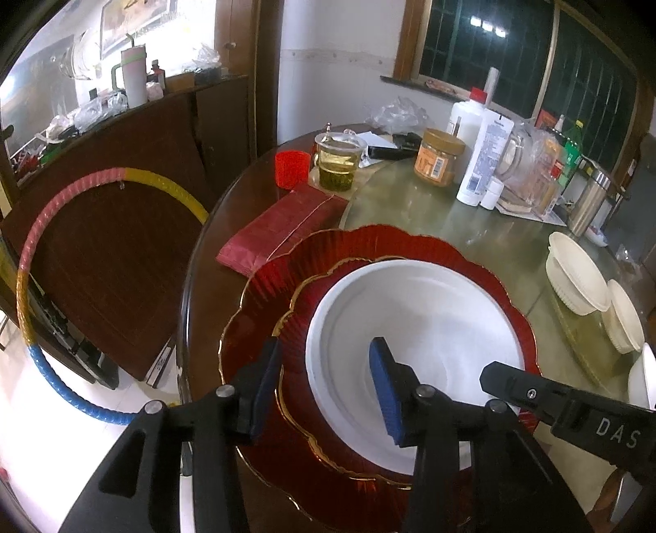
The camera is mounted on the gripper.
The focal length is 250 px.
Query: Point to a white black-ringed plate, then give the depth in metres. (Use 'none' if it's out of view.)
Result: none
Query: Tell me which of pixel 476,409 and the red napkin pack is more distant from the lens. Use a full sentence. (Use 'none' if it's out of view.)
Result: Looking at pixel 476,409 and the red napkin pack, the one further back is the red napkin pack.
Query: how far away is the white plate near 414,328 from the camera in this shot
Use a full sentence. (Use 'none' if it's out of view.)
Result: In camera coordinates, the white plate near 414,328 has a depth of 0.159m.
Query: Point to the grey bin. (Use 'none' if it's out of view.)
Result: none
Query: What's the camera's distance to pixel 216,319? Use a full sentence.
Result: Seen from the camera, pixel 216,319 lies at a depth of 0.212m.
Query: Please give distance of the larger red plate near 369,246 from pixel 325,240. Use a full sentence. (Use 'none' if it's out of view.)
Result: Between the larger red plate near 369,246 and pixel 325,240, the distance is 0.035m.
